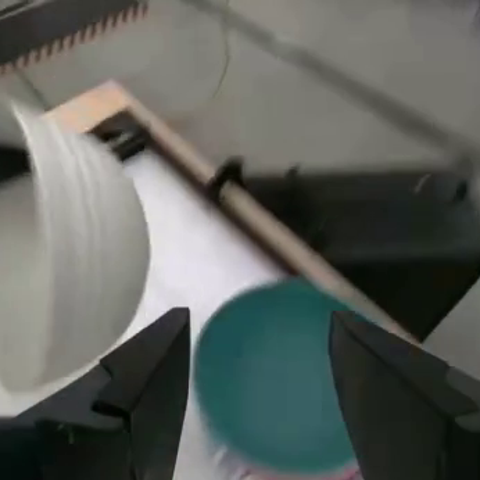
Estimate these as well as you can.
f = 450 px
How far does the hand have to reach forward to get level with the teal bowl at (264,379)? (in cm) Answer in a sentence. Moving straight along its axis, the tool tip reaches the level of the teal bowl at (264,379) after 22.0 cm.
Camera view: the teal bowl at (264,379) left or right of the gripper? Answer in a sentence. Compared with the jaws, the teal bowl at (264,379) is off to the right.
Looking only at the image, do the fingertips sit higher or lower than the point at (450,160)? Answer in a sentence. In the image, the fingertips appear lower than the point at (450,160).
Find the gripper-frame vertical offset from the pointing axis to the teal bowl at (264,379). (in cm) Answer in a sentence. In the gripper's frame, the vertical correction needed to align with the teal bowl at (264,379) is 17.6 cm down.
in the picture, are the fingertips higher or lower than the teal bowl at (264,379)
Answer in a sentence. The fingertips are higher in the picture.
